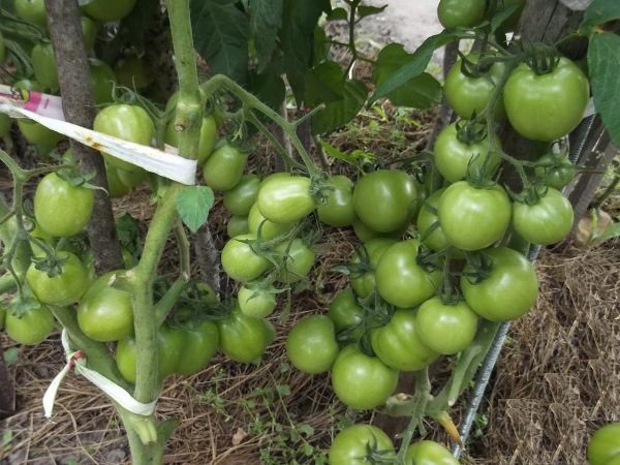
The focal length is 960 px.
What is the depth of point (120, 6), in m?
0.870
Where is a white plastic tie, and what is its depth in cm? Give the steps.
Pixel: (96, 380)
Opposite edges: (60, 371), (154, 409)
Span in pixels = sqrt((154 - 60)^2 + (409 - 371)^2) = 101 px
Real span ≈ 9.5 cm
Distance = focal length * real span / span in pixels = 960 * 9.5 / 101 = 90.3 cm
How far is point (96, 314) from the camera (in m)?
0.840
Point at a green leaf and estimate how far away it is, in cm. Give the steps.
Pixel: (413, 64)
Opposite edges: (369, 102), (452, 32)
Span in pixels = sqrt((452 - 369)^2 + (102 - 32)^2) = 109 px
Real span ≈ 8.9 cm
Distance = focal length * real span / span in pixels = 960 * 8.9 / 109 = 78.4 cm
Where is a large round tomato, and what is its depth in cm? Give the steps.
Pixel: (546, 100)
Opposite edges: (507, 115), (588, 85)
Span in pixels = sqrt((588 - 507)^2 + (115 - 85)^2) = 86 px
Real span ≈ 6.5 cm
Distance = focal length * real span / span in pixels = 960 * 6.5 / 86 = 72.6 cm
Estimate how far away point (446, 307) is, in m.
0.821
